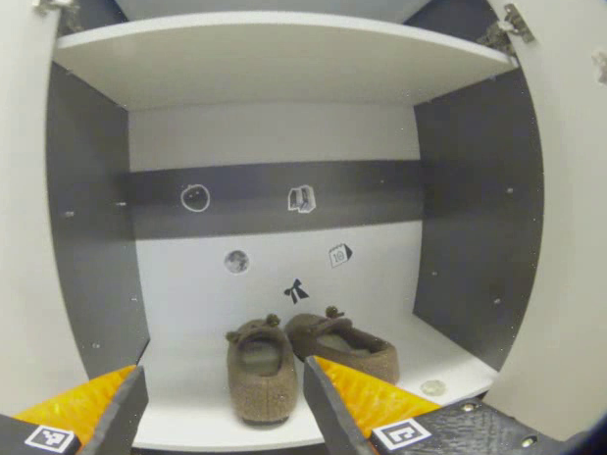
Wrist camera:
Between point (x=56, y=204) and point (x=186, y=398), the one more in the foreground is point (x=56, y=204).
Between point (x=409, y=174) and point (x=148, y=284), the one more in the foreground is point (x=148, y=284).
Between point (x=37, y=348) and point (x=96, y=239), the one more in the foreground is point (x=37, y=348).
Measured in 3D, the distance from point (x=186, y=398) to point (x=148, y=284) is 243 mm.
The distance from the camera to point (x=336, y=172) is 540 mm.
Taking depth into account, point (x=96, y=239) and point (x=336, y=172) are 400 mm apart.
Point (x=56, y=204) and point (x=409, y=174) are 563 mm apart.
